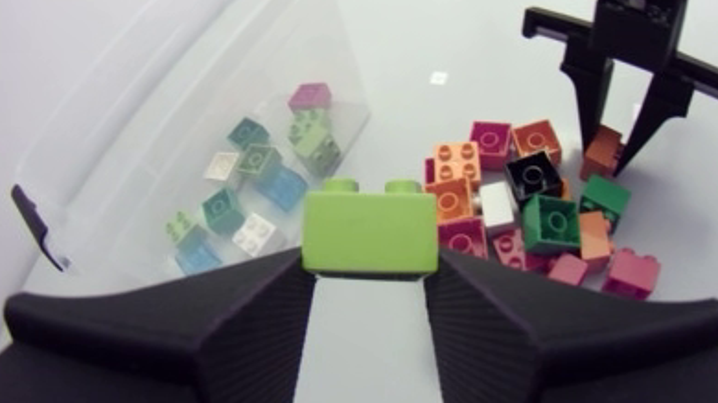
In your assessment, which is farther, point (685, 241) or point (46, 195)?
point (46, 195)

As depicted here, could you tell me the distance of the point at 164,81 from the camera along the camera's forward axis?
352 mm

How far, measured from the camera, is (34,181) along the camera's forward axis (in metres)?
0.266

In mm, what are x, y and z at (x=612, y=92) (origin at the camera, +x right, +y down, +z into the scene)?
(220, -88, 305)

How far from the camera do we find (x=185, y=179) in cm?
22.2

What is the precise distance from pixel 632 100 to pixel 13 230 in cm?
78.0

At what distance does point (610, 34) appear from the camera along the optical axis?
0.169 metres

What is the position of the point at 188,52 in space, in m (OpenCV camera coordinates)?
(-0.167, -0.141, 0.364)

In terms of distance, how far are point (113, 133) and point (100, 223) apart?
0.621 ft

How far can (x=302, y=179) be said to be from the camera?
33.2 cm

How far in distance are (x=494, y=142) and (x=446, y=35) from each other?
173 millimetres

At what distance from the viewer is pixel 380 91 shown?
1.329ft

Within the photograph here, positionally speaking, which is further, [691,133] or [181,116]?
[691,133]

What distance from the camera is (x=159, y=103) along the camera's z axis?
13.95 inches

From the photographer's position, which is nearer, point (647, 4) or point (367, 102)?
point (647, 4)

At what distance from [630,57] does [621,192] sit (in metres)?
0.098

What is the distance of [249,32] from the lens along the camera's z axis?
0.219m

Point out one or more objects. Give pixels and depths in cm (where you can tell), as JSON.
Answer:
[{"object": "lime green brick", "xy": [370, 229], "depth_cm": 9.3}, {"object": "clear container", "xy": [164, 102]}]
